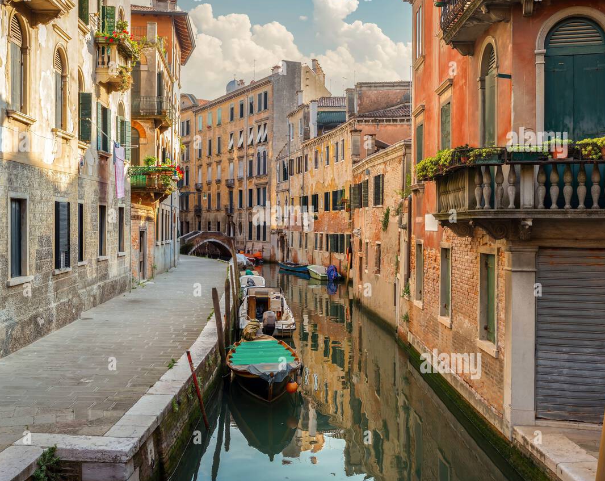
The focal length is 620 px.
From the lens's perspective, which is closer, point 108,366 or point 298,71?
point 108,366

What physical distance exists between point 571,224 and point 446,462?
13.0ft

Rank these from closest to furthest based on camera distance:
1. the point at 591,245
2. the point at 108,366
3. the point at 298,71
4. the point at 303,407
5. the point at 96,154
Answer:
1. the point at 591,245
2. the point at 108,366
3. the point at 303,407
4. the point at 96,154
5. the point at 298,71

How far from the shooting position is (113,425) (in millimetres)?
7053

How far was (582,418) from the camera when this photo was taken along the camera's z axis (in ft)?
26.4

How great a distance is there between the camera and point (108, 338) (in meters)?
12.3

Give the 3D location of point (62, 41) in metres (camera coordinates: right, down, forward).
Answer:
(-5.17, -4.27, 13.28)

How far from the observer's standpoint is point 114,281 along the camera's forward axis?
18.6 metres

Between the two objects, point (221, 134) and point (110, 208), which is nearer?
point (110, 208)

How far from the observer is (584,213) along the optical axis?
25.0 feet

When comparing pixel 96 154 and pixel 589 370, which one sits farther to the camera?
pixel 96 154

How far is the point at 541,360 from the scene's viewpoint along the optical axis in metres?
8.23

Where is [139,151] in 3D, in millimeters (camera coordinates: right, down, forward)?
(-6397, -3504, 24373)

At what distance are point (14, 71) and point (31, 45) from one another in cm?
84

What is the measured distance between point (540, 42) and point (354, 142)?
73.7 feet

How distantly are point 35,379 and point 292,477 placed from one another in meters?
4.00

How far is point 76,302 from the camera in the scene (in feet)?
47.8

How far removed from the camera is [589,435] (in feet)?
25.4

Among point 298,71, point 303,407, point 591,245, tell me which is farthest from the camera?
point 298,71

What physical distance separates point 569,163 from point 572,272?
1410 millimetres

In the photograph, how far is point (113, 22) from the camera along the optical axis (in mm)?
16621

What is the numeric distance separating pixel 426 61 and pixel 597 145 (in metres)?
7.38

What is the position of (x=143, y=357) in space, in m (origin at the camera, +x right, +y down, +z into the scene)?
(-2.74, 2.02, 10.69)
